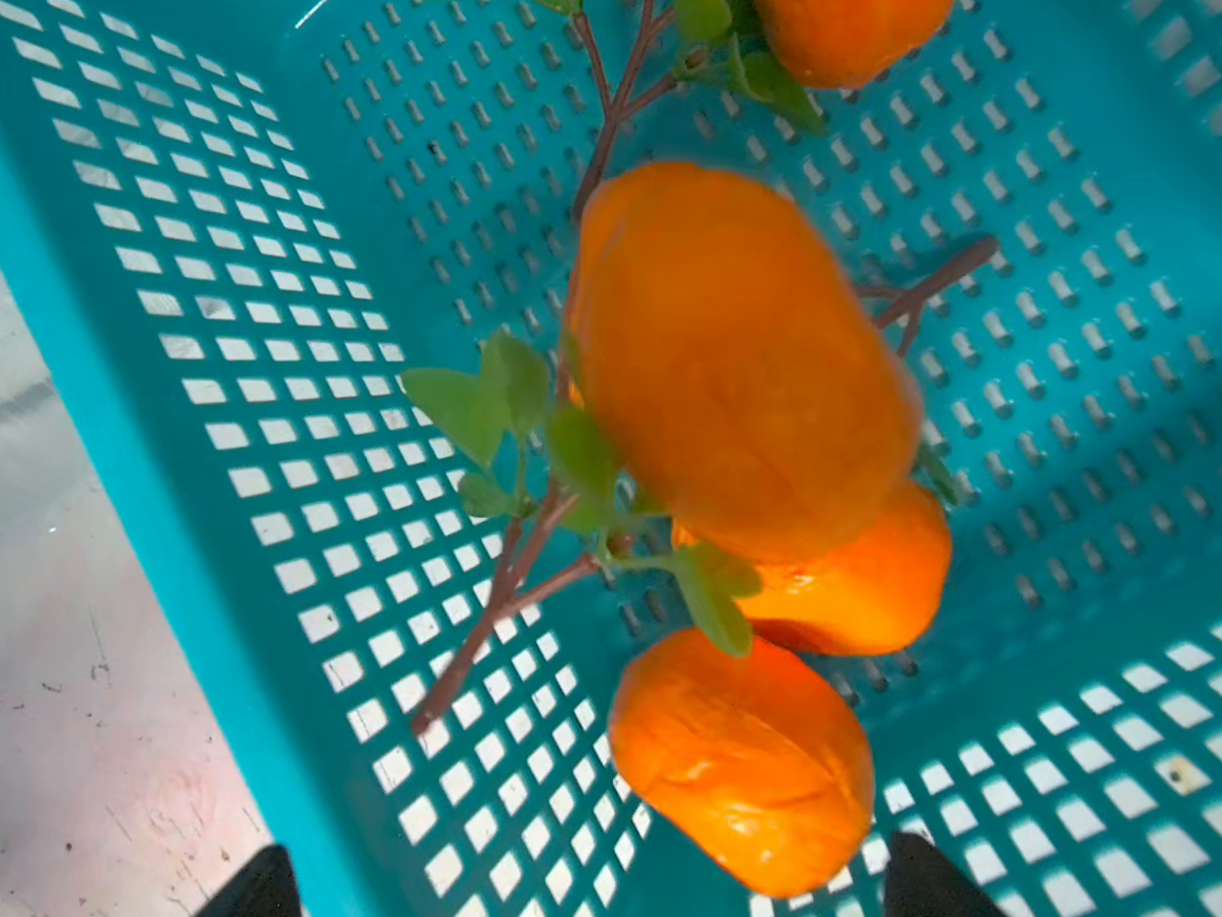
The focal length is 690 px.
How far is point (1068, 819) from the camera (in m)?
0.151
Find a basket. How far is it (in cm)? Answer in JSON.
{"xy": [1216, 736], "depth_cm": 14.7}
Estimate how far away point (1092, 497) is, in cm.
18.4
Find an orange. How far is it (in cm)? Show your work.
Pixel: (738, 741)
Edges: (681, 830), (815, 675)
Span in the image = √((815 - 681)² + (830 - 675)²) = 205 px
Actual span ≈ 4.3 cm
Distance = focal length · actual span / span in the image = 690 · 4.3 / 205 = 14.5 cm
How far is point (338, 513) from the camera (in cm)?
16.1
